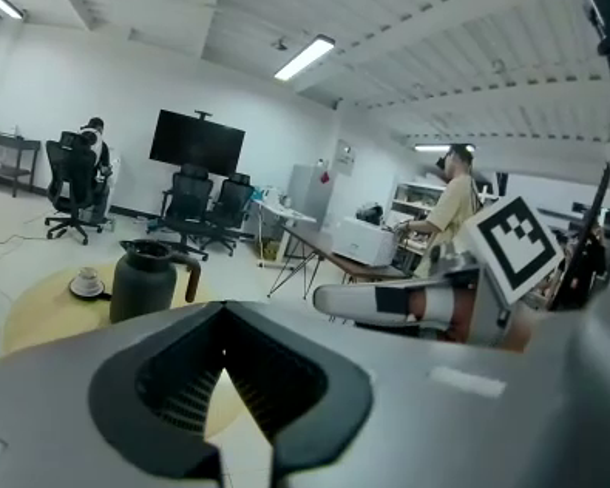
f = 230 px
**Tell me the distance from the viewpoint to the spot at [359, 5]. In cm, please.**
It's 154.3 centimetres away.

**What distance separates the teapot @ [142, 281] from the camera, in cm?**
38.0 centimetres, roughly.

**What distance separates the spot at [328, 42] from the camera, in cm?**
Estimated at 169.6 centimetres.

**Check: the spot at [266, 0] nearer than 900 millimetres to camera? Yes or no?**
no

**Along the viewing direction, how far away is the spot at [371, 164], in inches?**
182.4 inches, roughly.

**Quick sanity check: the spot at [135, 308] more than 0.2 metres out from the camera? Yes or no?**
yes

